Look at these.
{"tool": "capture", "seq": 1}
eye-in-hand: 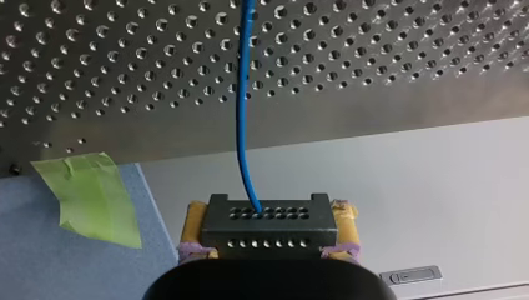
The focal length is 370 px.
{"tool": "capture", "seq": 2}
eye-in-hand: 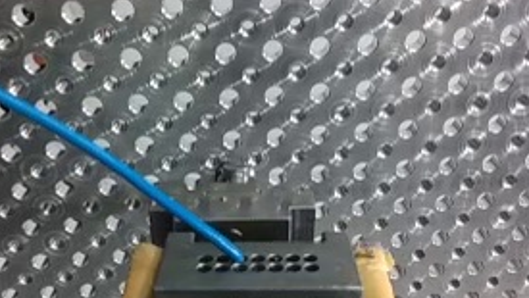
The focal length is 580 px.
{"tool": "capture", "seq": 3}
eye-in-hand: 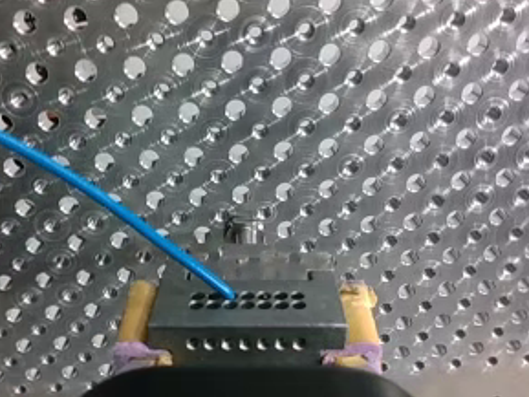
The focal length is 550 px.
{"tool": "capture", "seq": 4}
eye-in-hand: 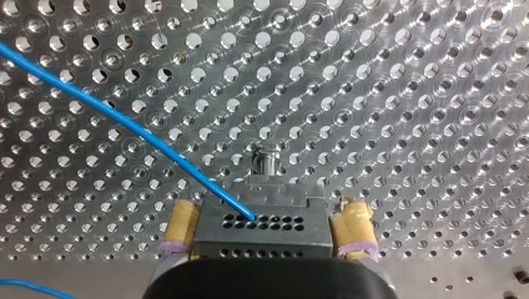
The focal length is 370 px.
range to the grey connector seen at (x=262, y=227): 13.5 cm.
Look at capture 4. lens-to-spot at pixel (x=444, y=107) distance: 24.2 cm.
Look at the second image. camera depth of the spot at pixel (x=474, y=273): 30.7 cm.
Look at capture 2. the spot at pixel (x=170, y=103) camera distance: 25.8 cm.
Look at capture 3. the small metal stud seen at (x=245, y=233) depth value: 25.8 cm.
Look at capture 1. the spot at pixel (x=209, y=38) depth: 26.4 cm.
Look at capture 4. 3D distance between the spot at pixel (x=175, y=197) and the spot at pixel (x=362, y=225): 17.9 cm.
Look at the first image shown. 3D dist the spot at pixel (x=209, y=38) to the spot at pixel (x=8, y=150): 21.0 cm.
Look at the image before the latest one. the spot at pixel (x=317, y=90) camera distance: 24.0 cm.
